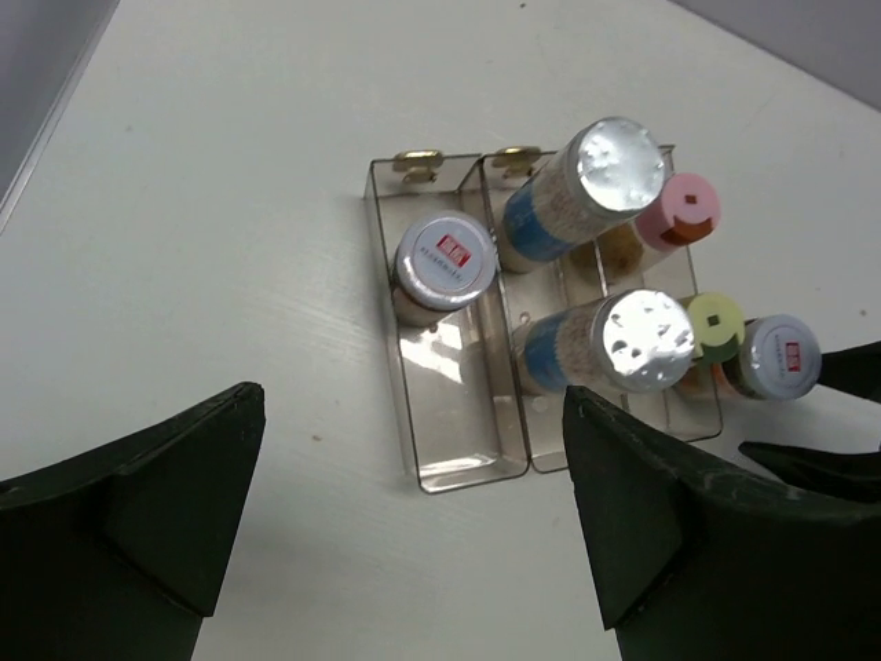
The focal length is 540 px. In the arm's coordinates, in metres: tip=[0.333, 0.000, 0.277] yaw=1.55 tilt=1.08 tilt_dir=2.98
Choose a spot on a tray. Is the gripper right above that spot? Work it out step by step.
Tray: pixel (470, 427)
Going straight down, the gripper lands at: (334, 417)
Offset right in the image ≈ 0.105 m
Offset up in the image ≈ -0.007 m
Image right, in the arm's axes = (cos(yaw), sin(yaw)) = (cos(1.55), sin(1.55)) = (0.021, 1.000)
Image up, in the arm's axes = (-sin(yaw), cos(yaw)) = (-1.000, 0.021)
Move = offset right · image right + offset up · image up = 0.105 · (0.021, 1.000) + (-0.007) · (-1.000, 0.021) = (0.009, 0.105) m
Goal = tip + move = (0.333, 0.000) + (0.009, 0.105) = (0.342, 0.105) m
Length of the move = √(0.009² + 0.105²) = 0.105 m
Lined up (within 0.02 m)? 0.105 ≥ 0.02, so no
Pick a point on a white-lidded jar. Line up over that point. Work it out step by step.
White-lidded jar: pixel (445, 255)
Going straight down, the gripper lands at: (334, 417)
Offset right in the image ≈ 0.057 m
Offset up in the image ≈ 0.096 m
Image right, in the arm's axes = (cos(yaw), sin(yaw)) = (cos(1.55), sin(1.55)) = (0.021, 1.000)
Image up, in the arm's axes = (-sin(yaw), cos(yaw)) = (-1.000, 0.021)
Move = offset right · image right + offset up · image up = 0.057 · (0.021, 1.000) + 0.096 · (-1.000, 0.021) = (-0.095, 0.059) m
Goal = tip + move = (0.333, 0.000) + (-0.095, 0.059) = (0.238, 0.059) m
Length of the move = √((-0.095)² + 0.059²) = 0.112 m
Lined up before moving (within 0.02 m)? 0.112 ≥ 0.02, so no
